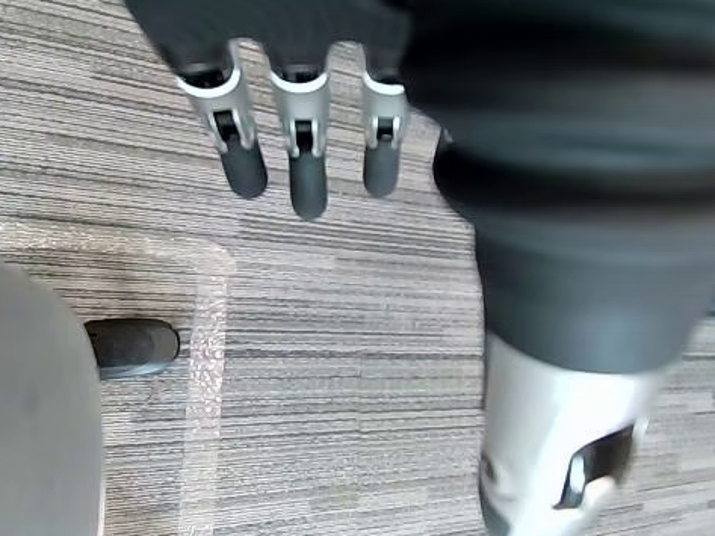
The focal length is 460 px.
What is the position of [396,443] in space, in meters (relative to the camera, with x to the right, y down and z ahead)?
(0.056, 0.242, 0.623)

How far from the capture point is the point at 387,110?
0.141 meters

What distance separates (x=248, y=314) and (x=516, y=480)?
513 millimetres

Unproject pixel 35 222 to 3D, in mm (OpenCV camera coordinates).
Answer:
(-337, -48, 483)

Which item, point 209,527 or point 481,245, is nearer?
point 481,245

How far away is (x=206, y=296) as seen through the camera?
545mm

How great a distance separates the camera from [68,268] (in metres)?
0.492

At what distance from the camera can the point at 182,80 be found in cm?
12.3

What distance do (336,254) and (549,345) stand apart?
55.7cm

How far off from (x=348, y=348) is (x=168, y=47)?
1.785 feet

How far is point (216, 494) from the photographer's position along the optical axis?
530 mm

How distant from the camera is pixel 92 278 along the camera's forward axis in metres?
0.499

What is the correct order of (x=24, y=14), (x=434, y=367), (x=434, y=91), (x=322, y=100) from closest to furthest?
(x=434, y=91) → (x=322, y=100) → (x=24, y=14) → (x=434, y=367)

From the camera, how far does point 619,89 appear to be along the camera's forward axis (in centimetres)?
3.9

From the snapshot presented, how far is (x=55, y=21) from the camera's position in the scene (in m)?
0.508

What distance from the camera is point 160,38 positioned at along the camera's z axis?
0.258 ft

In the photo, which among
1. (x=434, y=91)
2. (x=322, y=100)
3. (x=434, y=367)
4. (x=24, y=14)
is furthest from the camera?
(x=434, y=367)

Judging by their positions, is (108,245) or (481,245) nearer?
(481,245)

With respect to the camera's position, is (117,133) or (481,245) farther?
(117,133)

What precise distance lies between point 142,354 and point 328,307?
8.96 inches

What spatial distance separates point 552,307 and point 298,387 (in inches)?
21.67

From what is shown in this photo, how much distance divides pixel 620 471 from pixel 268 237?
1.764ft

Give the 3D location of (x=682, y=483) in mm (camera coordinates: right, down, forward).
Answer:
(614, 408, 847)
